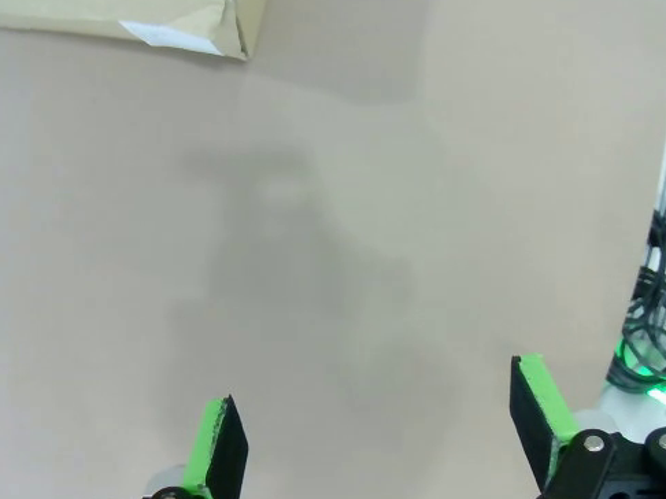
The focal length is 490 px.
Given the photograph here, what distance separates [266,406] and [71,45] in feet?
0.95

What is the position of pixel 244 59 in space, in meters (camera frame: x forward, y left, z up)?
(0.303, 0.056, 0.124)

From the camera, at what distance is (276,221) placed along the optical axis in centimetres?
32.1

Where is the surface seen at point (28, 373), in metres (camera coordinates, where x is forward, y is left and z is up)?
(0.316, 0.229, -0.091)

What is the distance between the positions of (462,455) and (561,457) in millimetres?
297

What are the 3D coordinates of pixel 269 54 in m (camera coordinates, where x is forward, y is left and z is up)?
(0.306, 0.040, 0.128)

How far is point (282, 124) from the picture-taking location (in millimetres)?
313

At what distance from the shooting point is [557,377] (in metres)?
0.36

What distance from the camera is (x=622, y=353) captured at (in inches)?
17.90

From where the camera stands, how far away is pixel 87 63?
0.29 m

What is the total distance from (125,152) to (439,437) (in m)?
0.31

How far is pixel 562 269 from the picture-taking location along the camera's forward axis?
34.6 centimetres

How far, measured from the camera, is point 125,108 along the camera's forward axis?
0.986ft

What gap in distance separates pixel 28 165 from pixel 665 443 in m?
0.37

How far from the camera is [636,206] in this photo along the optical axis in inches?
13.62

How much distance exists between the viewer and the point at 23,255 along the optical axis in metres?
0.30

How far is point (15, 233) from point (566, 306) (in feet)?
1.35

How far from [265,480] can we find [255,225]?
7.60 inches
